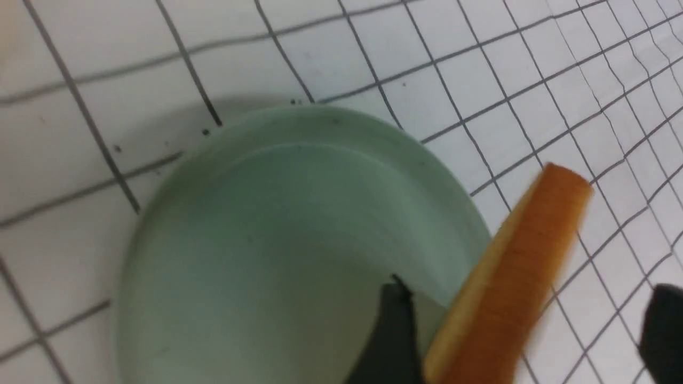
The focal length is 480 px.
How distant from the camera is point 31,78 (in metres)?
0.189

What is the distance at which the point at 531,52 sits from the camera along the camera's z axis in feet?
1.246

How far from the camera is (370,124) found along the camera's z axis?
0.256 meters

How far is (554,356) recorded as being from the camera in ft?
0.976

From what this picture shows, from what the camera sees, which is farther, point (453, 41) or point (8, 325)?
point (453, 41)

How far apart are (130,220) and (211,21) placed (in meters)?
0.107

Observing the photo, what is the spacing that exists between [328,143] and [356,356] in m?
0.103

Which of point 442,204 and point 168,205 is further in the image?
point 442,204

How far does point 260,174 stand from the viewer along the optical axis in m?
0.223

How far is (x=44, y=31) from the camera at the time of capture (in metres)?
0.195

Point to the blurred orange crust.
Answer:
(522, 266)

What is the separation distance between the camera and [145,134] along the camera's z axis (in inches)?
8.06

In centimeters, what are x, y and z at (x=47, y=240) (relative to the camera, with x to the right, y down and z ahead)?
(-10.8, 1.5, 17.6)

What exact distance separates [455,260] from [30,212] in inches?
7.99

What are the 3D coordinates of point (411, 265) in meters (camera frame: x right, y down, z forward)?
(0.035, 0.036, 0.254)

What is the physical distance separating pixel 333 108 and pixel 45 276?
14.4cm

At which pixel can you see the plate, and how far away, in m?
(266, 239), 0.217 m

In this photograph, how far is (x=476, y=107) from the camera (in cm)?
32.7

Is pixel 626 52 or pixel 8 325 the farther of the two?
pixel 626 52
